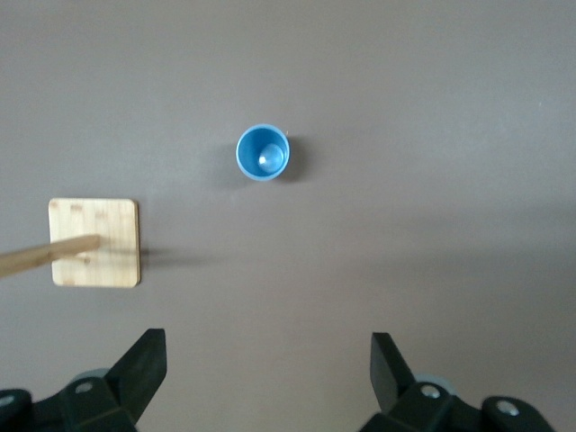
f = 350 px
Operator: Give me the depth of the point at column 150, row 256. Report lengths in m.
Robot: 0.638
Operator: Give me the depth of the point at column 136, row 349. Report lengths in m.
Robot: 0.129
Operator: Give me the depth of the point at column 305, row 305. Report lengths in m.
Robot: 0.637
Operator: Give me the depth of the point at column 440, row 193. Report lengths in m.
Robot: 0.610
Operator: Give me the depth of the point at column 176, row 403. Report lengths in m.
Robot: 0.665
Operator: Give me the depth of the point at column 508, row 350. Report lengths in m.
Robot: 0.633
